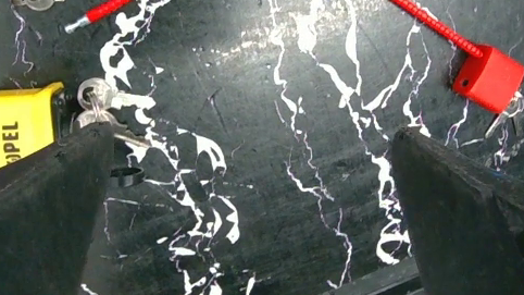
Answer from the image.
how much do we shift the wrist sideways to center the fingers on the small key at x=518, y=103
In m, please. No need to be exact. Right by 0.18 m
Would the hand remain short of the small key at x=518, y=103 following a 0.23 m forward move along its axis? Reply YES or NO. NO
